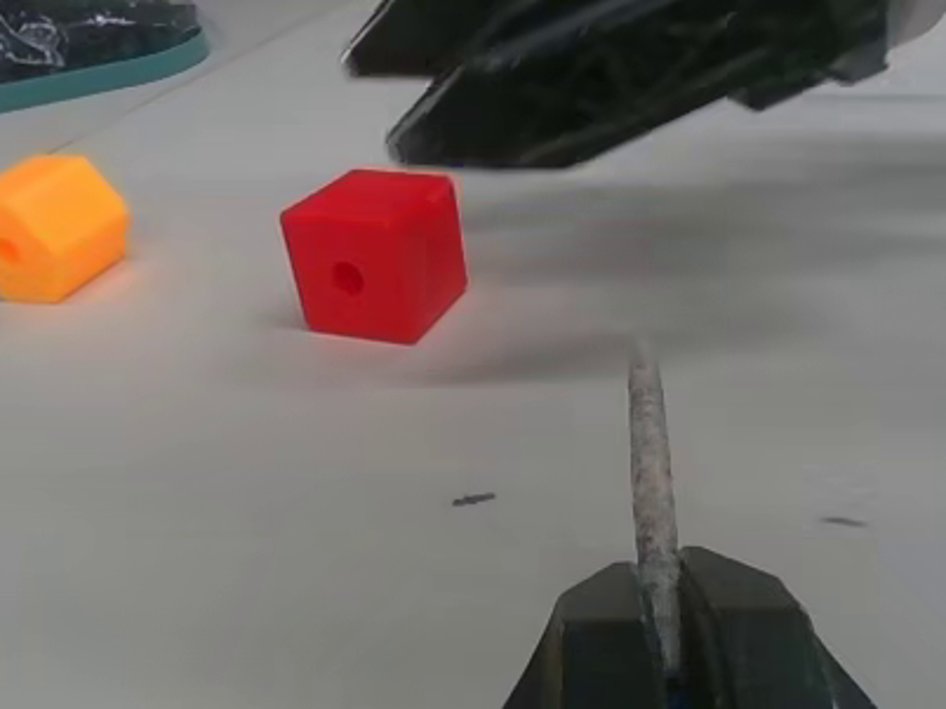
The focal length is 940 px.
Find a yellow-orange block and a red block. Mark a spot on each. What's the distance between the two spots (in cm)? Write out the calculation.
Yellow-orange block: at (41, 229), depth ≈ 22.2 cm
Red block: at (375, 241), depth ≈ 19.1 cm
Difference across the image ≈ 8.8 cm
Depth difference = 22.2 - 19.1 = 3.1 cm
Distance = sqrt(difference across the image^2 + depth difference^2) = sqrt(8.8^2 + 3.1^2) = 9.3 cm
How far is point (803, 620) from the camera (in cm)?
7.7
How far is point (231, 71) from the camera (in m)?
0.424
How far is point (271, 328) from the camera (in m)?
0.218
